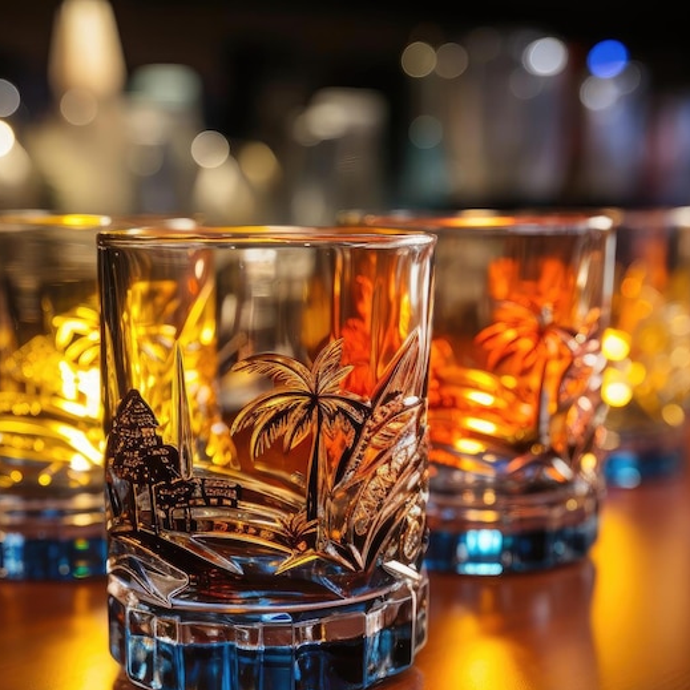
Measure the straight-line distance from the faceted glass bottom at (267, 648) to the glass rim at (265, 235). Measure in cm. 9.7 centimetres.
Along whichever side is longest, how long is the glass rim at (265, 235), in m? 0.079 metres.
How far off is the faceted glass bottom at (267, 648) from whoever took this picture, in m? 0.455 metres.
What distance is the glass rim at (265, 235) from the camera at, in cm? 45.9 centimetres.
